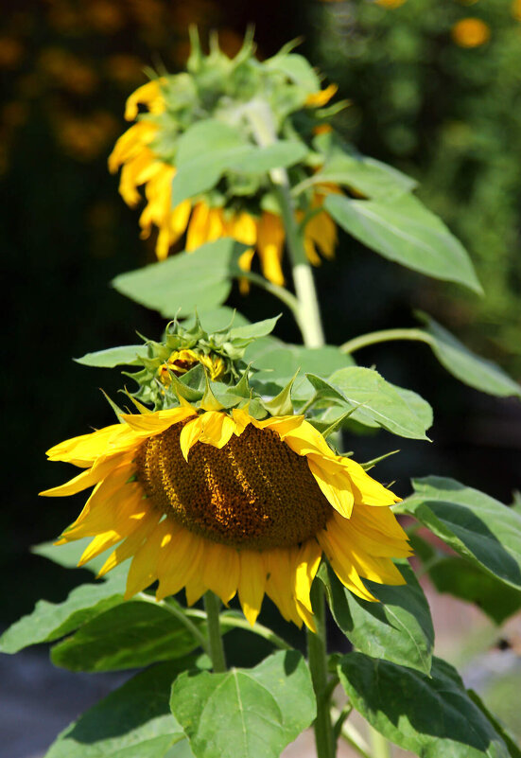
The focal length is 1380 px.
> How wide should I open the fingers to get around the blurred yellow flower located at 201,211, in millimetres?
177
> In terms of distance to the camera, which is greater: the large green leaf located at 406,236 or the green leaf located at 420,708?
large green leaf
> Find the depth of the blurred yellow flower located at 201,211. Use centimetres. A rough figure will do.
102
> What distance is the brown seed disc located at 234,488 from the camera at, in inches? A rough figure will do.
27
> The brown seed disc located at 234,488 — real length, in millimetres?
101
